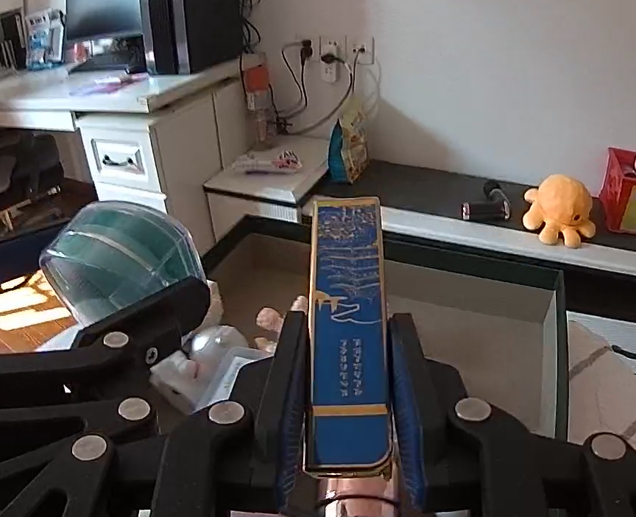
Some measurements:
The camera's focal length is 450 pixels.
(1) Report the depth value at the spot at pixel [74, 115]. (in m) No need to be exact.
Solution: 1.09 metres.
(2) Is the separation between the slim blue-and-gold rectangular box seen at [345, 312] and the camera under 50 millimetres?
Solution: No.
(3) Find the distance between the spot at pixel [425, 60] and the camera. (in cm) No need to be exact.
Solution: 117 centimetres.
